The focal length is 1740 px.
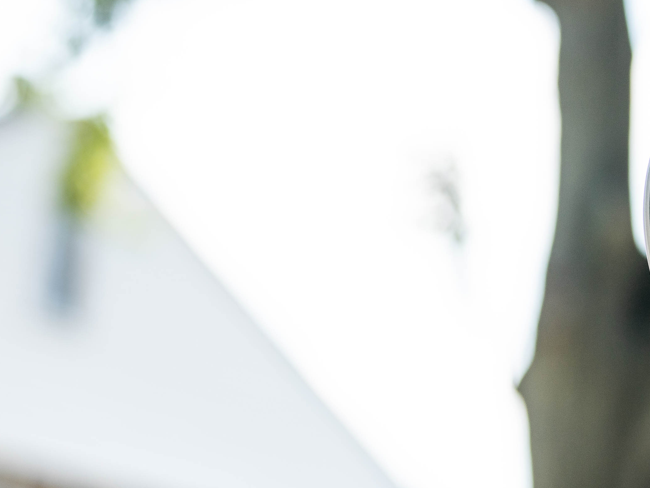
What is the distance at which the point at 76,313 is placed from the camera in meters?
20.7

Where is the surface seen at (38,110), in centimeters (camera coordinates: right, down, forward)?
(-164, -76, 999)

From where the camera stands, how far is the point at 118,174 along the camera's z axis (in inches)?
512

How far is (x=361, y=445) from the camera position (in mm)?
21885

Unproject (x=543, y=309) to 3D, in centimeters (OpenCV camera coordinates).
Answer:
(81, 24, 638)

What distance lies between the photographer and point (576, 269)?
248 inches

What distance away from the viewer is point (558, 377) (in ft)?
20.5

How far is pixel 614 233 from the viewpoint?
20.6 ft

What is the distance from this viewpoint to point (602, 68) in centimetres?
672

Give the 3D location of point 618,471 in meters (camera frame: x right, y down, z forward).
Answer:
(1.03, 0.80, 6.07)

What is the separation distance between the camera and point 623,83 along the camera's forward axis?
6.73 metres

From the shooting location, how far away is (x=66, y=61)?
9.69 meters
